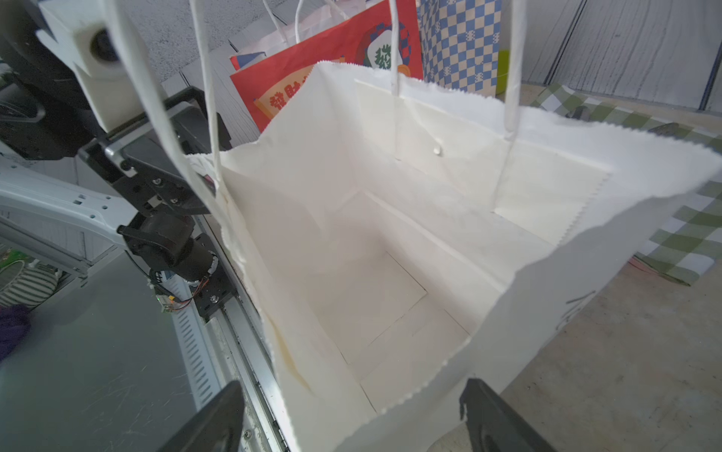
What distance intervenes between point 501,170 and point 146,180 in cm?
24.4

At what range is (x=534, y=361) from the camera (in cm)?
27.0

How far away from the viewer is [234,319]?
0.41 metres

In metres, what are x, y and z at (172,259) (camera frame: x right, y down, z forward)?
(-0.291, 0.027, 0.397)

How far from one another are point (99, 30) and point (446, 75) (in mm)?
391

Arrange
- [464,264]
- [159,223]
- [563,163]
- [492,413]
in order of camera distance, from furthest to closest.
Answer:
[159,223], [464,264], [563,163], [492,413]

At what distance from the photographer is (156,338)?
433 mm

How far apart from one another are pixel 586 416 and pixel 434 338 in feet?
0.49

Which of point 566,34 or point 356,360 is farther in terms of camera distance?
point 566,34

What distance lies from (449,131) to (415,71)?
199mm

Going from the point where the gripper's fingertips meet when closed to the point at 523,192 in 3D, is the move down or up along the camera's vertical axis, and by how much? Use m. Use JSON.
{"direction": "up", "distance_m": 0.074}

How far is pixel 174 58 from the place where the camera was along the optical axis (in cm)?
52.3

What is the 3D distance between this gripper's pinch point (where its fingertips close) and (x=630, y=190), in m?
0.12

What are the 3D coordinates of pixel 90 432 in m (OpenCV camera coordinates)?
(-0.399, 0.266, 0.375)

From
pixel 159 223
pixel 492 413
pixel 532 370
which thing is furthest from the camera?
pixel 159 223

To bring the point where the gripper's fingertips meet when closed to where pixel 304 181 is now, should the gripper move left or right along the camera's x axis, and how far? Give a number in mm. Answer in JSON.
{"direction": "left", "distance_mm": 49}

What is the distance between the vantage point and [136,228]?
0.36m

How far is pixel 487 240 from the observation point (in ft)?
0.57

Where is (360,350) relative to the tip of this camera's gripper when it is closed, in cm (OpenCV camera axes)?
(0.3, 8.1, 22.9)

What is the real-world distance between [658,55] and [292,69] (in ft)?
1.82

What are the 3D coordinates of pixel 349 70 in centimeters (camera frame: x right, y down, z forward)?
(-0.5, -11.5, 18.4)

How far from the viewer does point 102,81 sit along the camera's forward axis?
166 mm

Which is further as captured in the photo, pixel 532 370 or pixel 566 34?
pixel 566 34

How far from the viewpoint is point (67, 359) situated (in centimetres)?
46.3

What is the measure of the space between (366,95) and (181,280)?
0.49 metres

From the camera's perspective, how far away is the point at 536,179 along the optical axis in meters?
0.12

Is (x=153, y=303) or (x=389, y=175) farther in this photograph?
(x=153, y=303)
